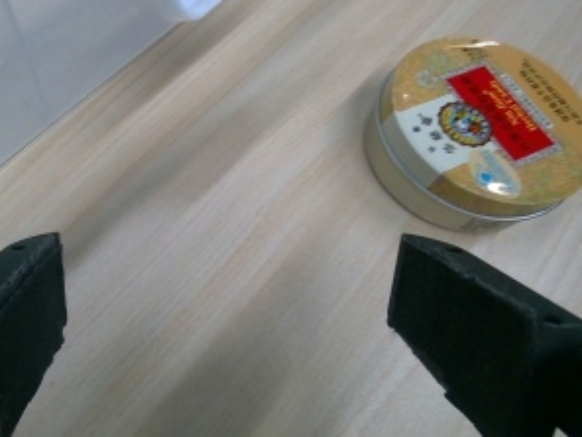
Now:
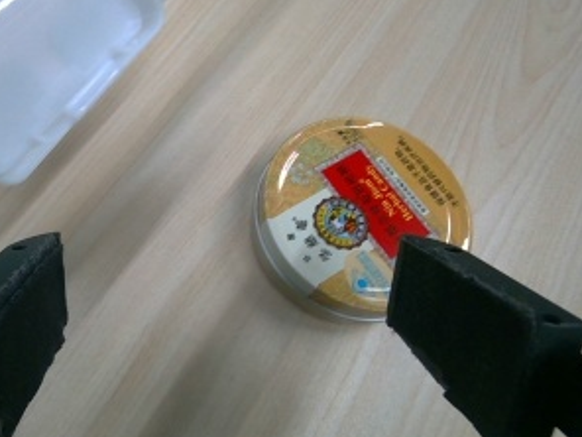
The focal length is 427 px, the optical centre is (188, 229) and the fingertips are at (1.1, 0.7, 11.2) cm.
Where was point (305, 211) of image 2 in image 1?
[430, 110]
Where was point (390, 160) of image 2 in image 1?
[514, 78]
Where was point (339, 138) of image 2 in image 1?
[463, 54]
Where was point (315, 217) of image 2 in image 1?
[440, 116]
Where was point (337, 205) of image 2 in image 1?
[461, 109]
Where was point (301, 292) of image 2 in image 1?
[423, 181]
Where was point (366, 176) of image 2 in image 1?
[490, 88]
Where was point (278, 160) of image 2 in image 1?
[405, 65]
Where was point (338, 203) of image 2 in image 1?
[462, 107]
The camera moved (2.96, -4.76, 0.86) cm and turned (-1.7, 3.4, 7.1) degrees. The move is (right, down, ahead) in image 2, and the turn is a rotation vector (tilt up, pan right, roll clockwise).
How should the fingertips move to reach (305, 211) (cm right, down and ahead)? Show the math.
Match in image 1: (430, 110)
Lens distortion: small
Corrected for the turn = (430, 110) rotated by (1.7, -3.4, -7.1) degrees = (383, 73)
Parallax in y = 73 - 211 = -138 px
Pixels from centre = 73 - 229 = -156 px
Depth = (focal length × move down - pixels from centre × move ahead) / parallax = (427 × (-4.76) - (-156) × 0.86) / (-138) = (-2032.52 - (-134.16)) / (-138) = -1898.36 / (-138) = 13.8 cm
Right of the camera = (x - centre x) × depth / focal length = (305 - 188) × 13.8 / 427 = 3.8 cm
Down from the camera = (y - centre y) × depth / focal length = (211 - 229) × 13.8 / 427 = -0.6 cm
Offset = (right, down, depth) - fingertips = (3.8, -0.6, 13.8) - (1.1, 0.7, 11.2) = (2.7, -1.3, 2.6) cm
If I closed now, would that point be between the fingertips? no
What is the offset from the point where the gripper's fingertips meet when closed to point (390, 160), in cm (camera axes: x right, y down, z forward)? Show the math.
Match in image 1: (514, 78)
Lens distortion: small
Corrected for the turn = (514, 78) rotated by (1.7, -3.4, -7.1) degrees = (458, 33)
Parallax in y = 33 - 160 = -127 px
Pixels from centre = 33 - 229 = -196 px
Depth = (focal length × move down - pixels from centre × move ahead) / parallax = (427 × (-4.76) - (-196) × 0.86) / (-127) = (-2032.52 - (-168.56)) / (-127) = -1863.96 / (-127) = 14.7 cm
Right of the camera = (x - centre x) × depth / focal length = (390 - 188) × 14.7 / 427 = 7.0 cm
Down from the camera = (y - centre y) × depth / focal length = (160 - 229) × 14.7 / 427 = -2.4 cm
Offset = (right, down, depth) - fingertips = (7.0, -2.4, 14.7) - (1.1, 0.7, 11.2) = (5.9, -3.1, 3.5) cm
If I closed now, would that point be between the fingertips? no
